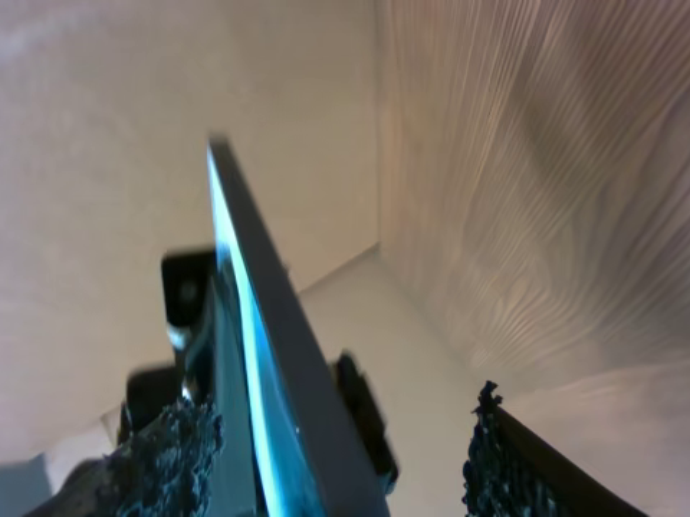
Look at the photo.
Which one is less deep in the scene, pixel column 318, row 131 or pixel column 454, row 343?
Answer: pixel column 318, row 131
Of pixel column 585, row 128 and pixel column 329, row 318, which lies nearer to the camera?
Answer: pixel column 585, row 128
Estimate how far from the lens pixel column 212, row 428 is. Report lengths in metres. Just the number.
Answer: 0.09
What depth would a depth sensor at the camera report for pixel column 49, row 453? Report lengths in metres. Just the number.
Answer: 0.87
